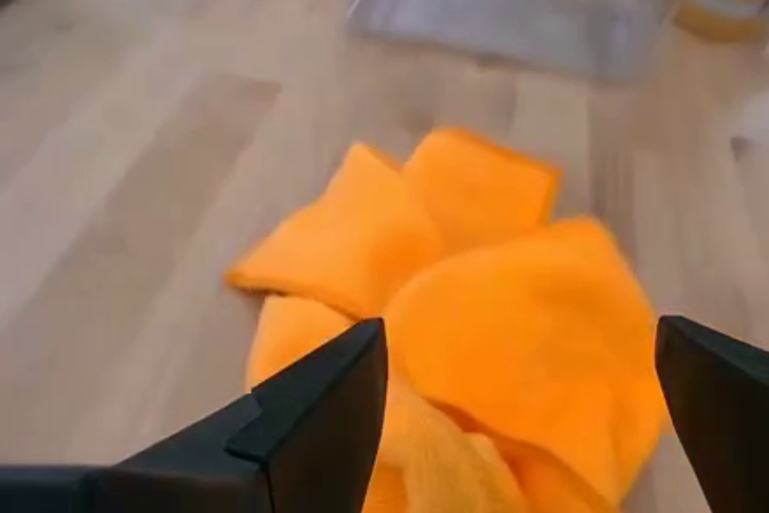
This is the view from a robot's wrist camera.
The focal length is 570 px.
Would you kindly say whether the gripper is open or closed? It is open
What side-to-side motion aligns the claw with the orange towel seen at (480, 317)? Left: 0.2 inches
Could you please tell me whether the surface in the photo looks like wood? Yes, it does
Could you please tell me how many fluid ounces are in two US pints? There are 32 US fluid ounces in two US pints.
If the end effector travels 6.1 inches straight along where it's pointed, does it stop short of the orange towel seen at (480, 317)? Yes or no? No
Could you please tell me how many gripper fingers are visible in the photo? Two gripper fingers
